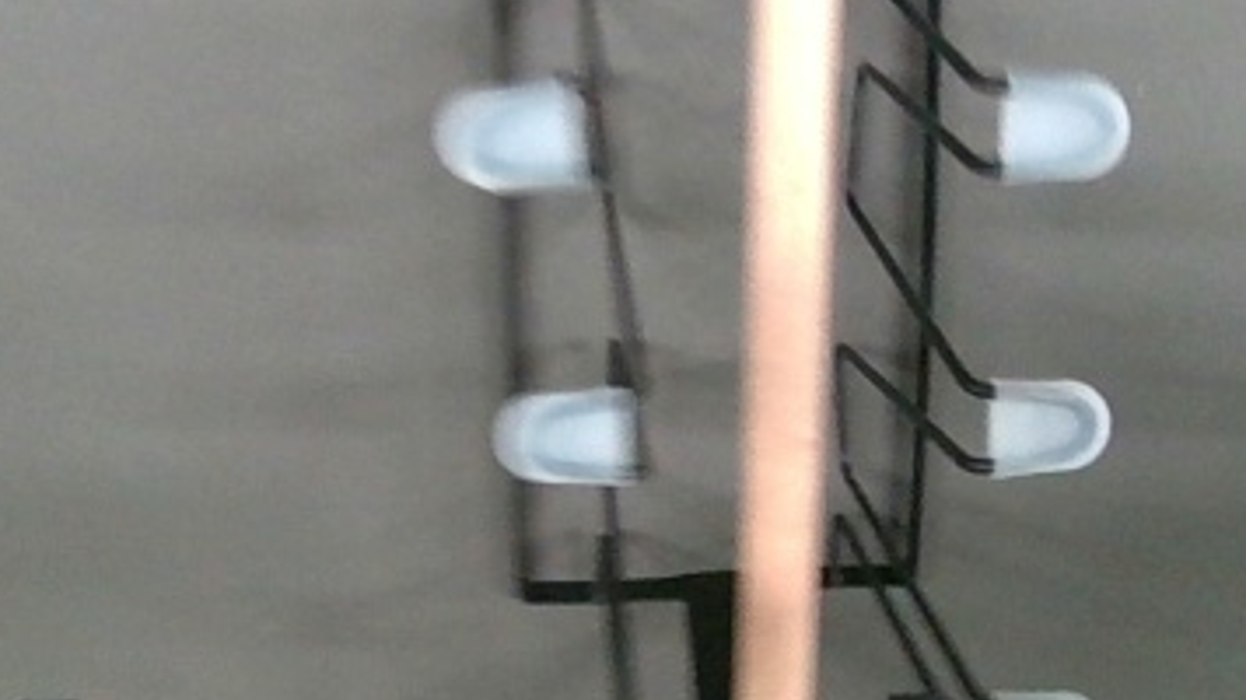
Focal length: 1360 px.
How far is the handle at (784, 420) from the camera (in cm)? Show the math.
Actual span ~ 1.5 cm
Endpoints: (743, 420), (827, 422)
Span in pixels = sqrt((827 - 743)**2 + (422 - 420)**2) = 84 px
Depth = focal length * actual span / span in pixels = 1360 * 1.5 / 84 = 24.3 cm
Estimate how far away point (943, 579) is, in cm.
45.9
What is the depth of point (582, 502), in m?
0.45
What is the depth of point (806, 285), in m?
0.24
